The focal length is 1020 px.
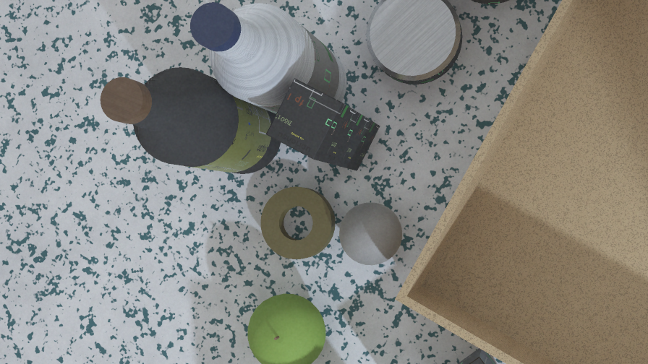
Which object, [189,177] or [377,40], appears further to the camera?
[189,177]

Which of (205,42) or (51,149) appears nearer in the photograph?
(205,42)

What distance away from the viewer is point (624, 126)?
0.90 metres

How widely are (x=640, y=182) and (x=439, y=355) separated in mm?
238

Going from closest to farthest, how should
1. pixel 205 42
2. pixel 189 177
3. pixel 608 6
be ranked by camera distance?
pixel 205 42, pixel 608 6, pixel 189 177

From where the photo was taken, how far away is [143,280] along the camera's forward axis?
3.238 ft

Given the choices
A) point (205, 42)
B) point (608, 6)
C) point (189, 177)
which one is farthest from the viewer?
point (189, 177)

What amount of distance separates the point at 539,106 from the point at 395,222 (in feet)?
0.55

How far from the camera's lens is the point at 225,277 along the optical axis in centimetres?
97.1

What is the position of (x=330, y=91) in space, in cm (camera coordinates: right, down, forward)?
(0.6, -8.0, 89.3)

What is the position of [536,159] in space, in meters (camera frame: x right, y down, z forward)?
(0.191, -0.021, 0.916)

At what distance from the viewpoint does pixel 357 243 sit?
35.15 inches

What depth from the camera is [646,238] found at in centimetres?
89.6

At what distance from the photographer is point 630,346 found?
896 mm

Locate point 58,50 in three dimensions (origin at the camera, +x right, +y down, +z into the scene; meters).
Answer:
(-0.263, -0.130, 1.011)

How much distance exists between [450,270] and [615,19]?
26.8 cm

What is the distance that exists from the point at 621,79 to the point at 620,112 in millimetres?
30

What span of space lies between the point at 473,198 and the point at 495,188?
0.073 ft

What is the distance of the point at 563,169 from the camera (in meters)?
0.91

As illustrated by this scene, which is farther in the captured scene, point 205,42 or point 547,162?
point 547,162

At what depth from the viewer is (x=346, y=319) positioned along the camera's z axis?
37.31 inches

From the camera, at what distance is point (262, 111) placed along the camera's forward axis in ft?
2.98

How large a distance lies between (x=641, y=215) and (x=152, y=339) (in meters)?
0.47
